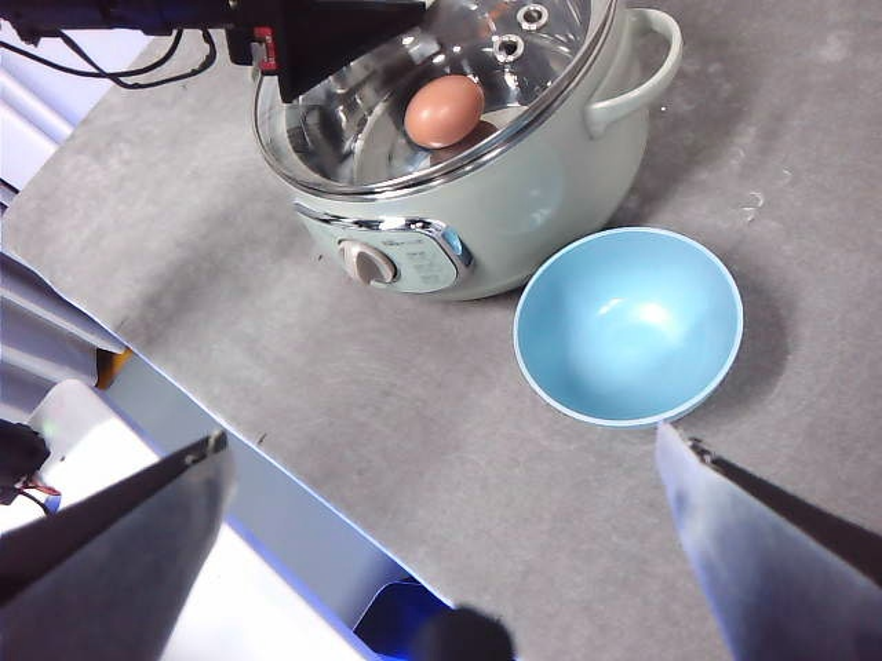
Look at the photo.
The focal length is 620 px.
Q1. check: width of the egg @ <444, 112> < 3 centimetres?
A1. No

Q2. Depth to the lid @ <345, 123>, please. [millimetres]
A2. 460 millimetres

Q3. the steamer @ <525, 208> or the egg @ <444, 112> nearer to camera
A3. The steamer

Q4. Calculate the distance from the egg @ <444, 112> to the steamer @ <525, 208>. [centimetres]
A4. 11.4 centimetres

